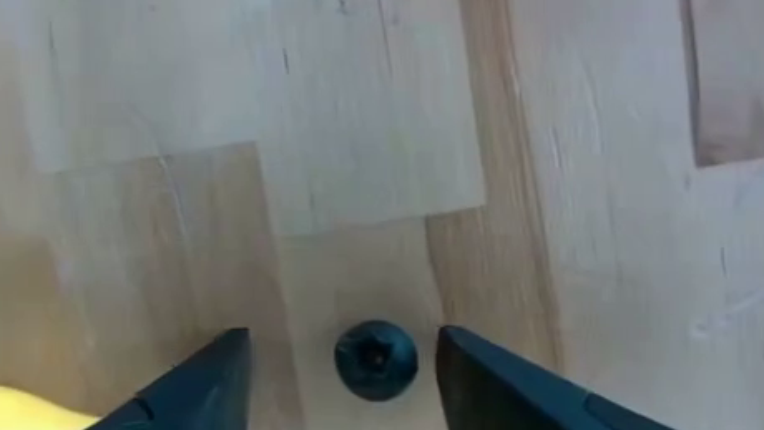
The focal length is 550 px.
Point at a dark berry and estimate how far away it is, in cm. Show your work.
Location: (376, 362)
Edge pixels: (334, 360), (417, 360)
Size in pixels = 417 - 334 = 83 px
Physical size: about 1.7 cm
Distance = focal length * physical size / size in pixels = 550 * 1.7 / 83 = 11.3 cm
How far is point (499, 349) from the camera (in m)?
0.092
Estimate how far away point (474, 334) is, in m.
0.101
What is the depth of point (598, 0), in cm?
10.5
